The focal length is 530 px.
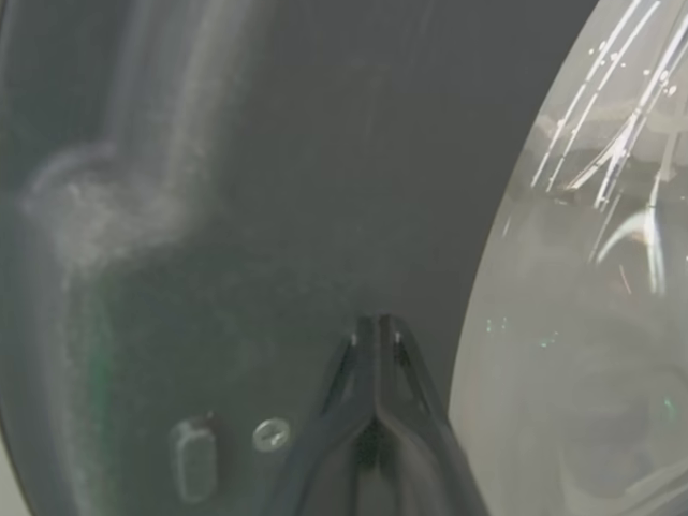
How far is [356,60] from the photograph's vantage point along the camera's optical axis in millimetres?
94

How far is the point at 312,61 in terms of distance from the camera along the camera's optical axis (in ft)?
0.300

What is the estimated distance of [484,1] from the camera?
0.098m

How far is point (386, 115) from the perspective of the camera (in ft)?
0.329

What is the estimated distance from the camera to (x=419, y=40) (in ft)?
0.318

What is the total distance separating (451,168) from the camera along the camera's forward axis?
0.354 feet

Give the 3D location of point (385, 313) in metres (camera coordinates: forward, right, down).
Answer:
(0.107, 0.009, 0.011)

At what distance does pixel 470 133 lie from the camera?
0.352 ft

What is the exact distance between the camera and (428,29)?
0.317 ft

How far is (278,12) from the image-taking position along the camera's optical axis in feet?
0.281
